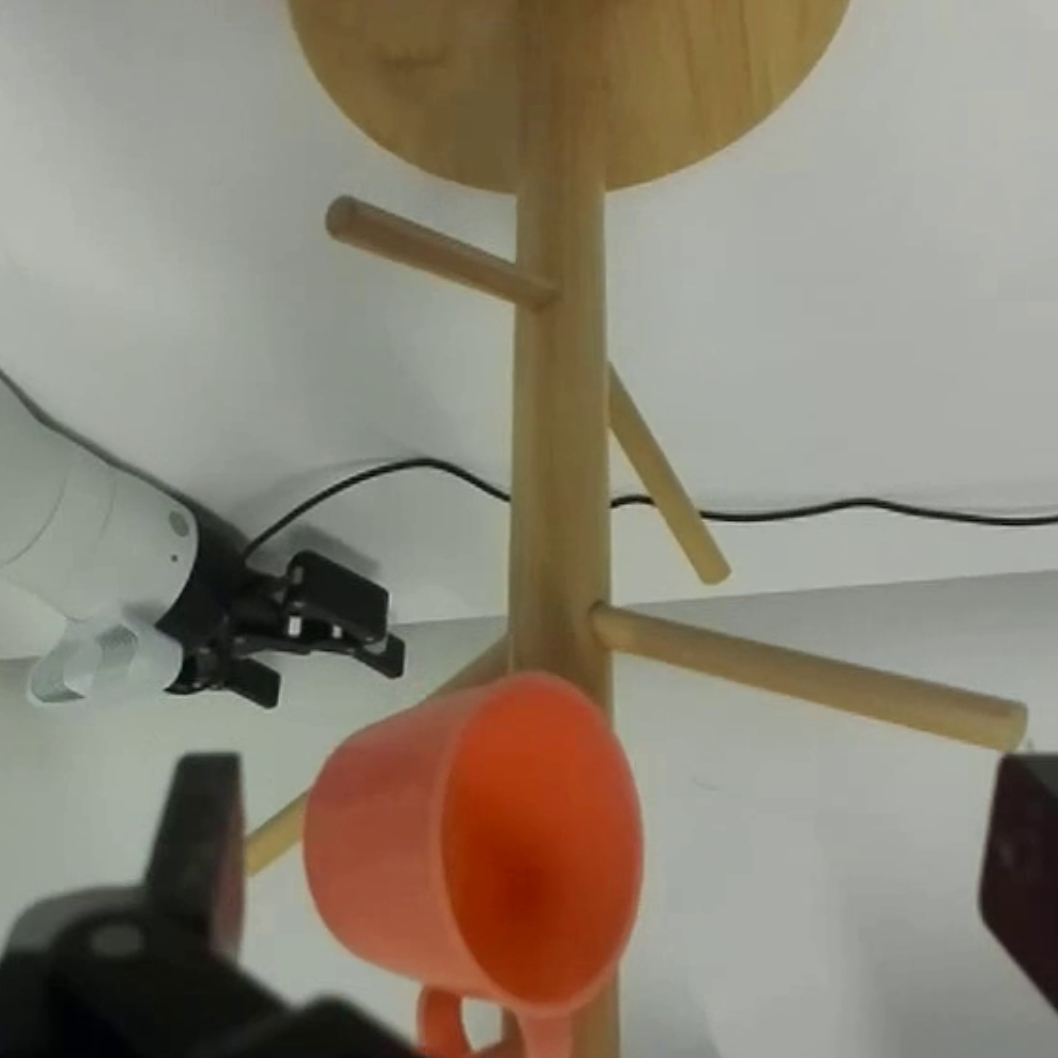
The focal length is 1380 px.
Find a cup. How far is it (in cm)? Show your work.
Location: (448, 846)
Endpoints: (383, 721), (601, 987)
Size in pixels = sqrt((601 - 383)**2 + (987 - 721)**2) = 344 px
True size ~ 6.2 cm
Distance from the camera = focal length * true size / size in pixels = 1380 * 6.2 / 344 = 24.9 cm
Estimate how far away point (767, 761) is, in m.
0.745
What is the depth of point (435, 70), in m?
0.434
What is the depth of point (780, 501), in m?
0.677
